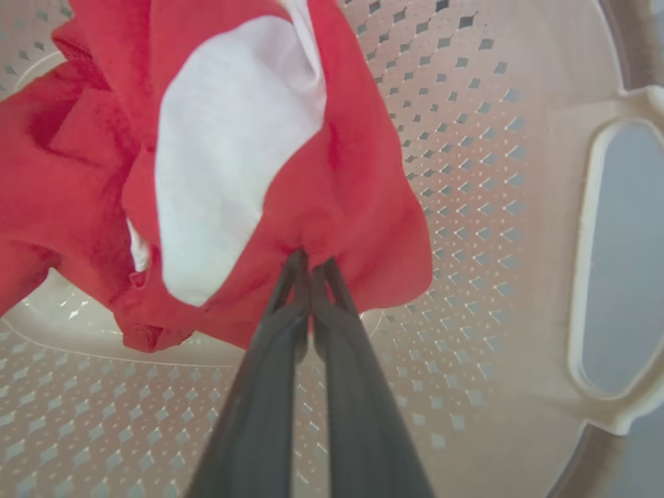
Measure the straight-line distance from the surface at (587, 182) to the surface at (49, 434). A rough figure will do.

10 inches

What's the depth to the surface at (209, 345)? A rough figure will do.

9 inches

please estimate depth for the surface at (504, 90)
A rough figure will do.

7 inches

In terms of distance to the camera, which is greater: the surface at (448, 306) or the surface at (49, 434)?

The surface at (448, 306)

